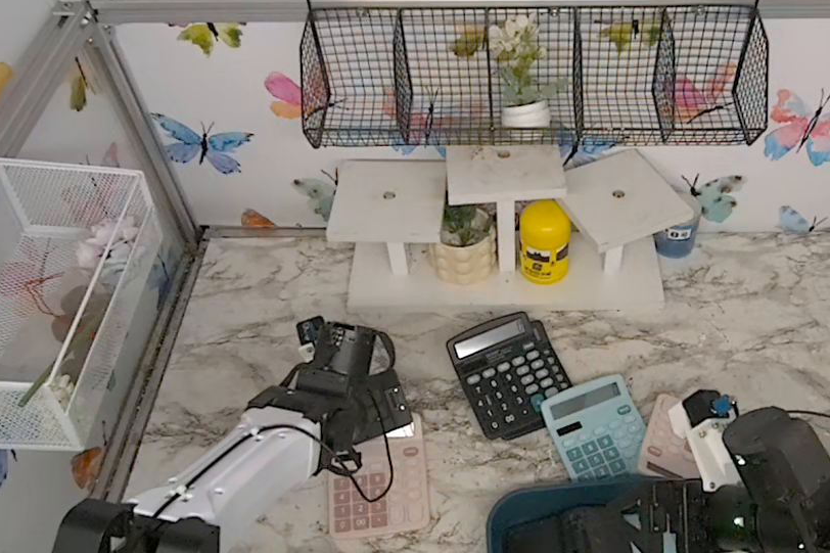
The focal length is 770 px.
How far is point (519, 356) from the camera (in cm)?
101.9
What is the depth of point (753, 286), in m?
1.169
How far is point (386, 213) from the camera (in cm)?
104.6
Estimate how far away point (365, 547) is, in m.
0.908
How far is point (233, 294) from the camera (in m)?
1.156
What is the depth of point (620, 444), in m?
0.972
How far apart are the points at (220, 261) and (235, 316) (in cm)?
11.9
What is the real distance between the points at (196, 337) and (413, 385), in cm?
32.7
